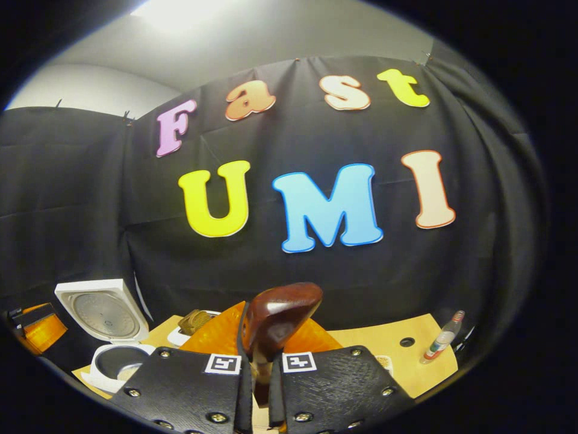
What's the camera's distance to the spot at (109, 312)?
About 9.8 inches from the camera.
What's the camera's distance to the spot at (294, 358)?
About 2.5 inches from the camera.
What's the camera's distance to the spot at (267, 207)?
About 25.0 inches from the camera.
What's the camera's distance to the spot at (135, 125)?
About 29.7 inches from the camera.
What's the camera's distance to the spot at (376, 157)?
About 22.6 inches from the camera.
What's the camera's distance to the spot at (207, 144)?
About 26.8 inches from the camera.
